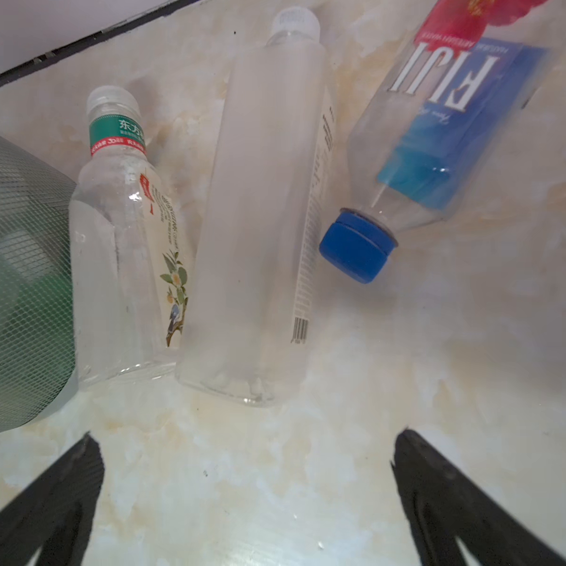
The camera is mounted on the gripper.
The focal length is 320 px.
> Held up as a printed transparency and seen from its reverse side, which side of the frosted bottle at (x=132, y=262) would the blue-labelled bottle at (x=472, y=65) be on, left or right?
Left.
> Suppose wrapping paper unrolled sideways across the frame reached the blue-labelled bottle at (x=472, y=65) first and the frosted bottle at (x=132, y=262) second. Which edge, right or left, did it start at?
Right.
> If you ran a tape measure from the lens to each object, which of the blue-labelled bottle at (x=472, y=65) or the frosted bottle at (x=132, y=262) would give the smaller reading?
The blue-labelled bottle.
